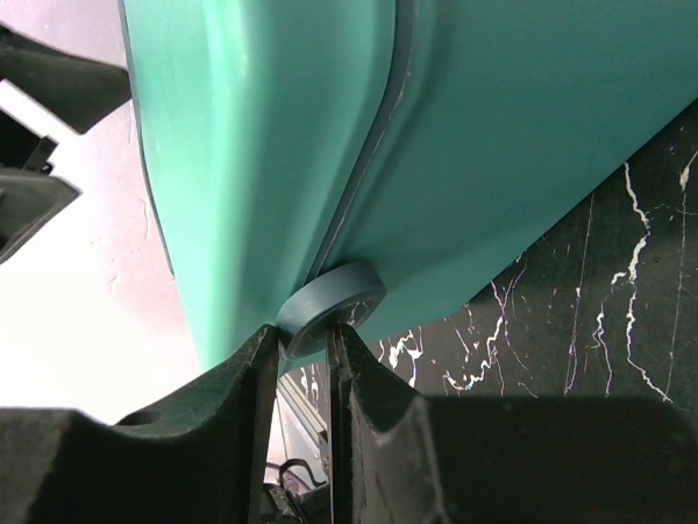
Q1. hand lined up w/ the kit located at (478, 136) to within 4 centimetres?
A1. No

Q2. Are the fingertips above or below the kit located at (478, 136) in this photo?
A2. The fingertips appear below the kit located at (478, 136) in the photo.

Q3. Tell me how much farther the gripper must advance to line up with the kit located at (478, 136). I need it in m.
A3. About 0.019 metres.

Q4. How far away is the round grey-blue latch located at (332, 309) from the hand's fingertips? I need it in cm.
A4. That's about 1.6 centimetres.

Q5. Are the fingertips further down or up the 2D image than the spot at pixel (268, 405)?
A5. In the 2D image, the fingertips appear further up.

